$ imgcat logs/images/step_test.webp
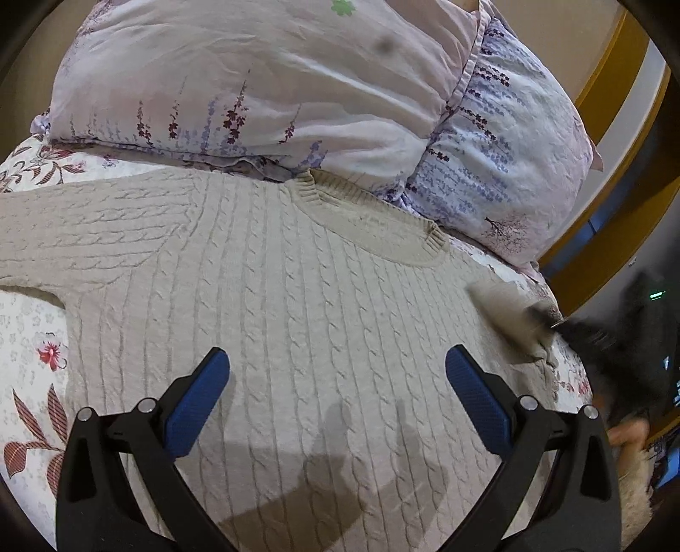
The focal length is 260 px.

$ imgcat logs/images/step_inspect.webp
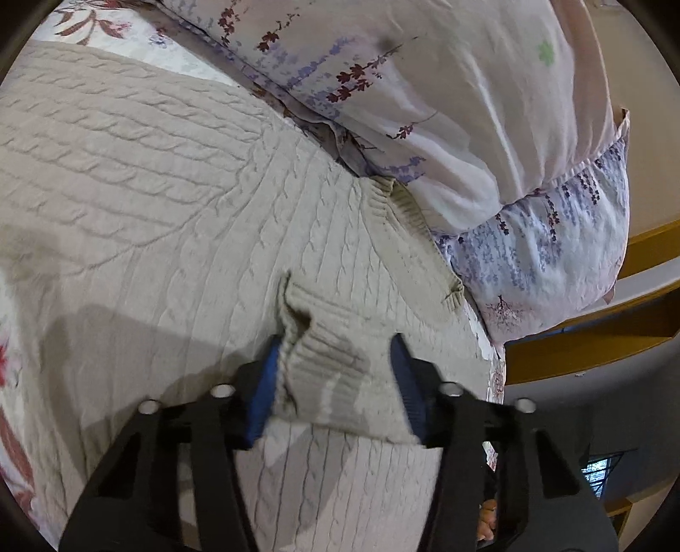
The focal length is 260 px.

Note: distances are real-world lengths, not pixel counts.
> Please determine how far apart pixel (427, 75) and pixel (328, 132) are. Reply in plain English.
~0.102 m
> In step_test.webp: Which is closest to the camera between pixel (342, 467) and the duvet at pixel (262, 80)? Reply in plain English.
Pixel (342, 467) is nearer the lens.
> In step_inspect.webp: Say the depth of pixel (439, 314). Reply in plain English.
It's roughly 0.288 m from the lens.
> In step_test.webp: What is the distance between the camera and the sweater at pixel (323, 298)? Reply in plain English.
The camera is 0.198 m from the sweater at pixel (323, 298).
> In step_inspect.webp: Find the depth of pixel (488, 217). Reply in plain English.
0.274 m, roughly.
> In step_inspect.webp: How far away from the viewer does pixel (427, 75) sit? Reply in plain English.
The camera is 0.130 m from pixel (427, 75).
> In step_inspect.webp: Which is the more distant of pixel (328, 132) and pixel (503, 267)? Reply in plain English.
Pixel (503, 267) lies farther out.
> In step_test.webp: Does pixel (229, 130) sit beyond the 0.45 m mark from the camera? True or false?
False
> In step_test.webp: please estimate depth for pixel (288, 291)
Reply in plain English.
Roughly 0.187 m.
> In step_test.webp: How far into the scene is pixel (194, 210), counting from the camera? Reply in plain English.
Estimated at 0.187 m.
